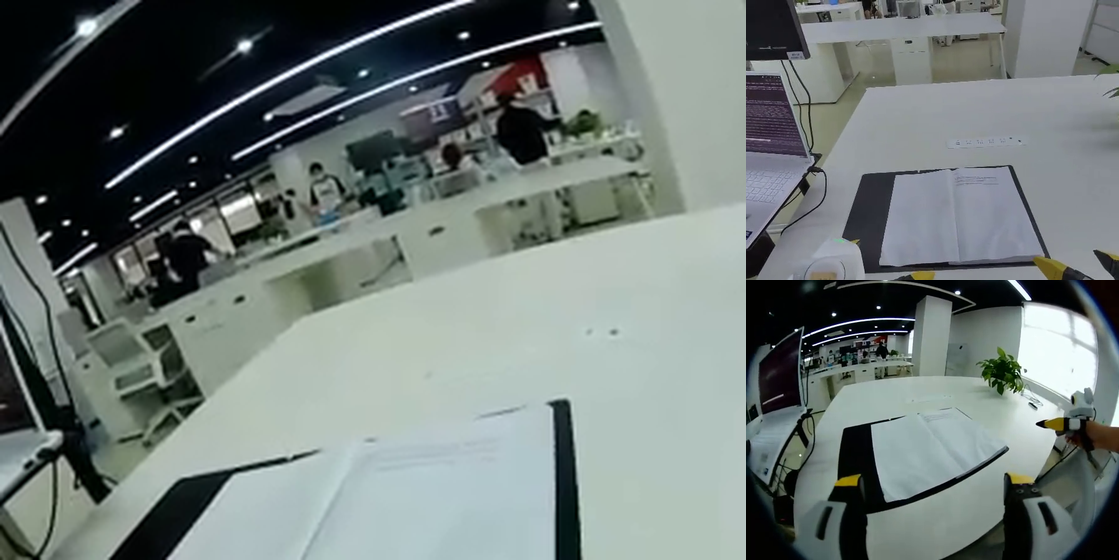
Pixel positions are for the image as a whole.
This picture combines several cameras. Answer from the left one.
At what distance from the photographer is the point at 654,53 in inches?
89.99

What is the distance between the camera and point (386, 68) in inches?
247.95

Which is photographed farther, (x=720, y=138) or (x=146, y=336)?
(x=146, y=336)

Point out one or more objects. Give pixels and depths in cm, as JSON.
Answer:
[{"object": "folder", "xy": [381, 558], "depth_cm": 32.0}]

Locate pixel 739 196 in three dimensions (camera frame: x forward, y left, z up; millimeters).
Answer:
(2338, -1929, 583)

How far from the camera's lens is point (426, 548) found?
1.032ft

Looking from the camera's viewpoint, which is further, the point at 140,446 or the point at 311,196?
the point at 311,196

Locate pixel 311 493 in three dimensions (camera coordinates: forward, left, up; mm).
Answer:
(451, 57, -194)

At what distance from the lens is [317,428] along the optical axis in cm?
61.1

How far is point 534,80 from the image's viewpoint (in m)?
6.329

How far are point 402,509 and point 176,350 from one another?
324.4 centimetres

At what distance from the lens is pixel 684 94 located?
229.5cm

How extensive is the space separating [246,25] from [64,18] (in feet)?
5.907

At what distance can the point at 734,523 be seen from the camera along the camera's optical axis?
235 millimetres

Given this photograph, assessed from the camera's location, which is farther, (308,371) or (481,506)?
(308,371)

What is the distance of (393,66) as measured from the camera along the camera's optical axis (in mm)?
6289

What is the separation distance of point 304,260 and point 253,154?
3763mm

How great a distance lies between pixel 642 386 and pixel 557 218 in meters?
4.567
